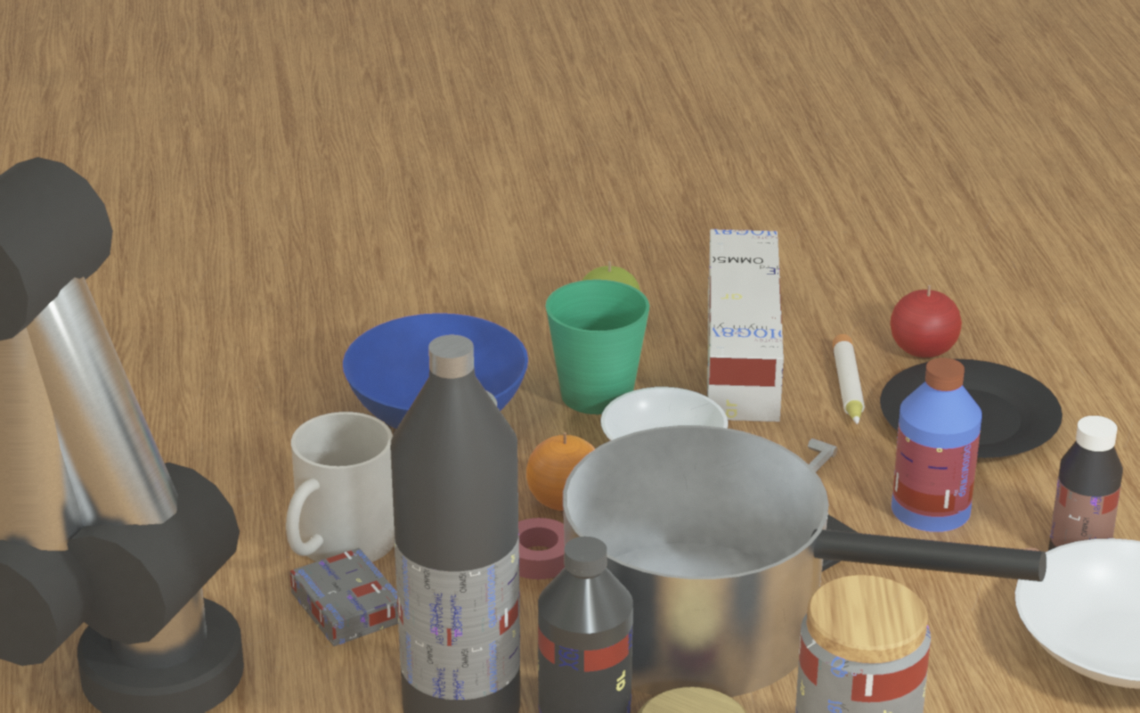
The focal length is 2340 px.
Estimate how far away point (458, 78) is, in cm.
265.6
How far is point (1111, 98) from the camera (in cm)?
261.5
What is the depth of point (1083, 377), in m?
2.122
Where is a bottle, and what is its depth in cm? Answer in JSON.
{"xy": [456, 543], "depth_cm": 160.7}
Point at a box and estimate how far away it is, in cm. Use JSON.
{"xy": [346, 596], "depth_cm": 180.9}
